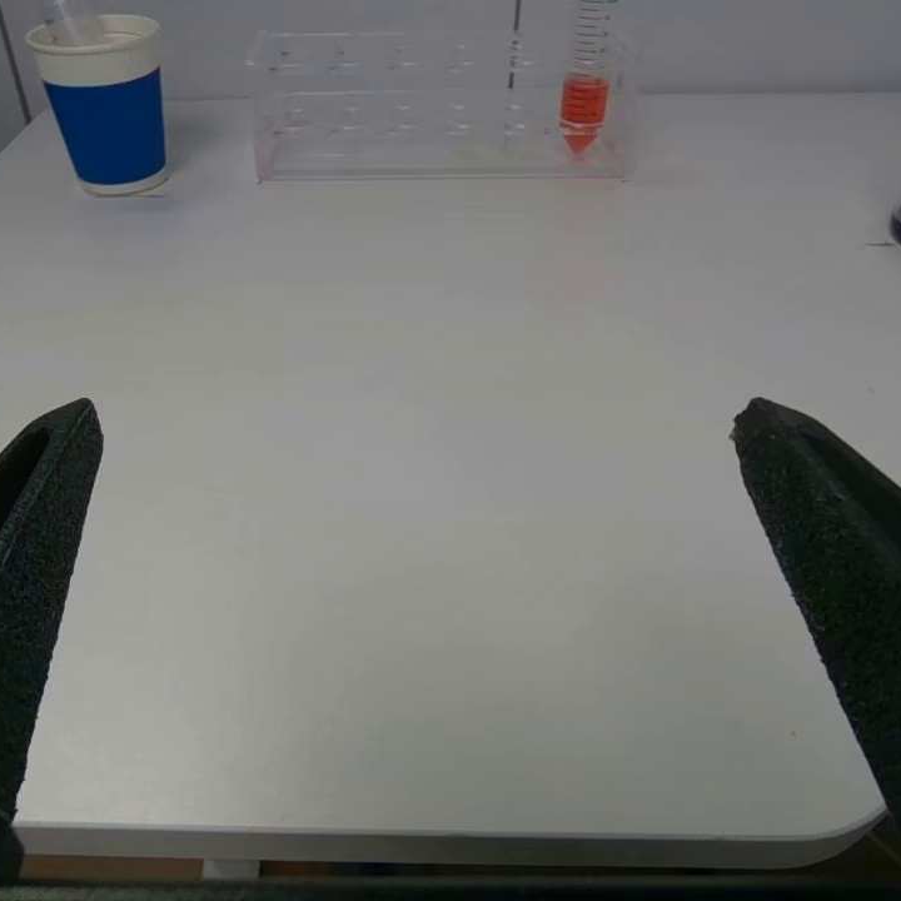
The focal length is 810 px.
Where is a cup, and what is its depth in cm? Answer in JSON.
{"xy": [99, 76], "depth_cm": 47.2}
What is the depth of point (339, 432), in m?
0.331
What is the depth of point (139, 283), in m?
0.430
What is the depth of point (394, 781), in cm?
21.8
